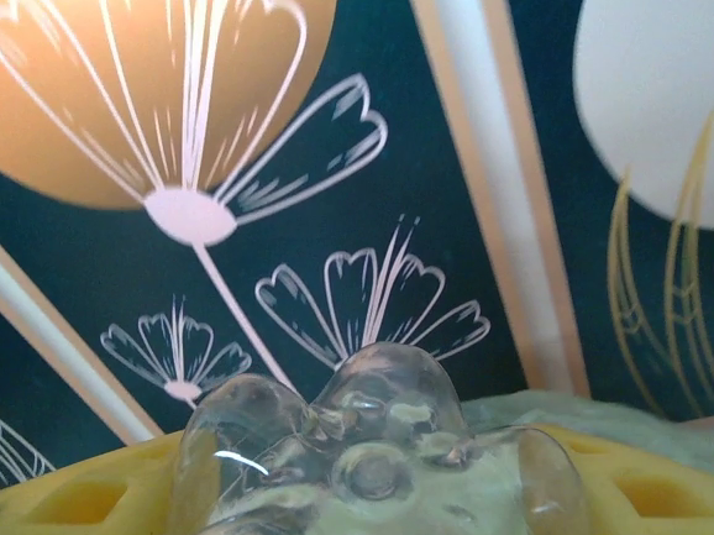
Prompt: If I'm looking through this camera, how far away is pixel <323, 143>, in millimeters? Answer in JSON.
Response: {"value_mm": 283}

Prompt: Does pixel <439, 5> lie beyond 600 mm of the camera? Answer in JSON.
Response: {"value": false}

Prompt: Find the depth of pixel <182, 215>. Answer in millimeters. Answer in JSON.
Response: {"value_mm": 312}

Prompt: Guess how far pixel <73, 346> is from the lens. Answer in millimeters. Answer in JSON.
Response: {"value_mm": 376}

